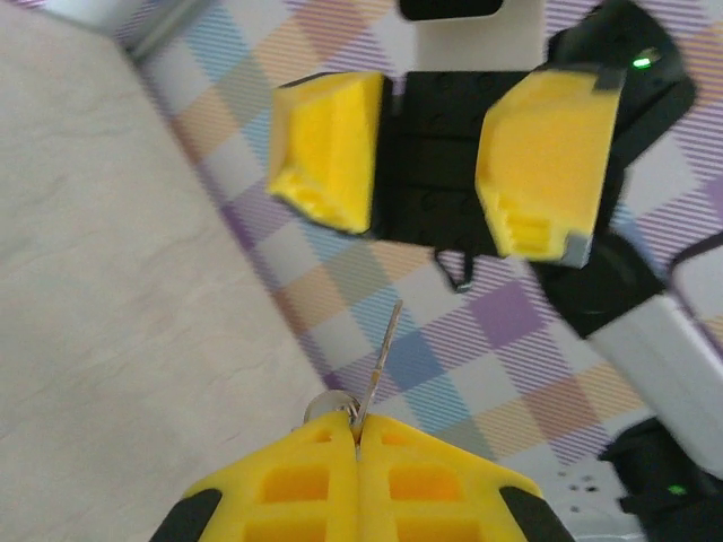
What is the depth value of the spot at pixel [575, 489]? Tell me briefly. Estimated at 39.6 cm.
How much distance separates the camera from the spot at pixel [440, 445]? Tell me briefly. Somewhere near 7.6 cm.
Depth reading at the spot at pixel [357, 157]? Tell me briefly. 14.9 cm, roughly.
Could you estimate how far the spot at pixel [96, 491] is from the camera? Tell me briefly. 35.3 cm from the camera.
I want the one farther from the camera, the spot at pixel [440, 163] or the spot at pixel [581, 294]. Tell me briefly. The spot at pixel [581, 294].
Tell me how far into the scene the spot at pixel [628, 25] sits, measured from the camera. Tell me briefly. 20.0 cm from the camera.
